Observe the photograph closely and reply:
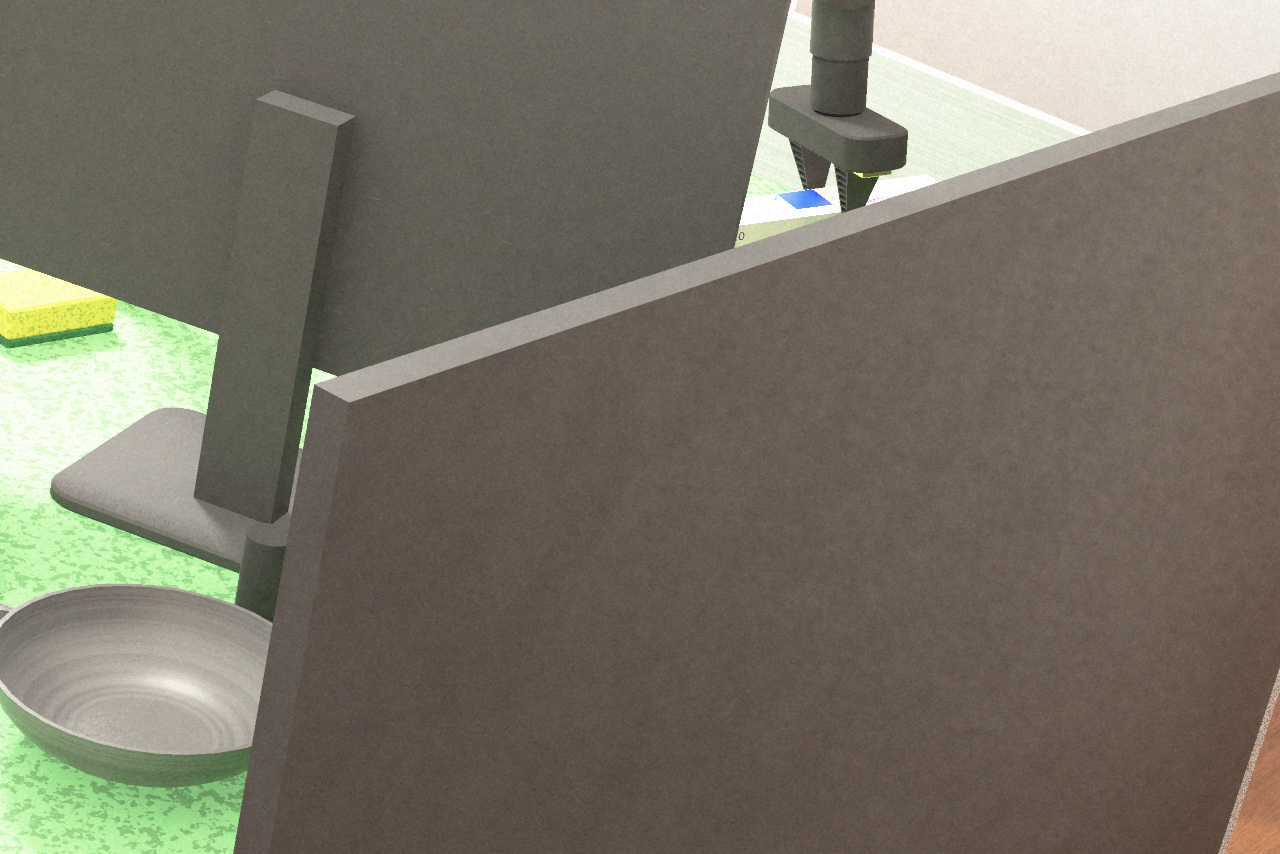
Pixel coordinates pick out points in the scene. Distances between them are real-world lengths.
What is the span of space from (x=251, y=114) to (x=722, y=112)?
0.30 m

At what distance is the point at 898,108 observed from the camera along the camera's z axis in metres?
2.63

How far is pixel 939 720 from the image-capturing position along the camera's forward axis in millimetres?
1969

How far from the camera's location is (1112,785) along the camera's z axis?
2309 millimetres

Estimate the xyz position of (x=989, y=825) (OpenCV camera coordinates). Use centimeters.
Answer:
(24.4, 27.8, 212.5)

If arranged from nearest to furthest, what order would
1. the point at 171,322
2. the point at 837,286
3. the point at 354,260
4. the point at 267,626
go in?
the point at 837,286
the point at 267,626
the point at 354,260
the point at 171,322

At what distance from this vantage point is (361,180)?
72.66 inches

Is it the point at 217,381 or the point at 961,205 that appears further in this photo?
the point at 217,381

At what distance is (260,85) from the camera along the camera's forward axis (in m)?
1.85

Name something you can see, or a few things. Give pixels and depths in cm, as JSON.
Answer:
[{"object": "bowl", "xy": [136, 681], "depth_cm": 172.4}, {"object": "sponge", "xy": [49, 309], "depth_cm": 210.7}]

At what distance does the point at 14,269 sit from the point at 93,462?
0.32 metres

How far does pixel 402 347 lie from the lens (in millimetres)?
1874

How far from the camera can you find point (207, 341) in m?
2.17

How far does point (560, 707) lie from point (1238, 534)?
0.92 meters

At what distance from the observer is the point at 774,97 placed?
2.24 m

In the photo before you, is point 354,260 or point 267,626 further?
point 354,260

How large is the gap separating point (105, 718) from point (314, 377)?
0.51 metres

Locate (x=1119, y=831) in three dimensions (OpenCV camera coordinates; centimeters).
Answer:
(37.3, 31.4, 236.9)
